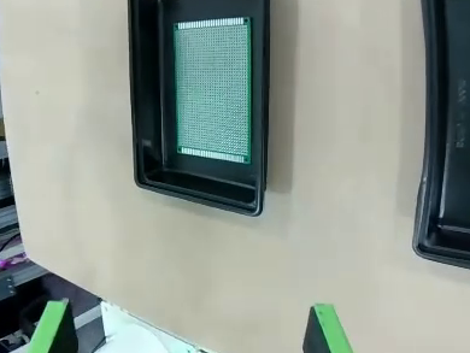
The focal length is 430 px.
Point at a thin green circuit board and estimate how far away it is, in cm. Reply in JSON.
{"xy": [212, 48], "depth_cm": 34.8}
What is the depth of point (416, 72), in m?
0.249
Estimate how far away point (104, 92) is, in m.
0.454
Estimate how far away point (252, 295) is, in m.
0.389
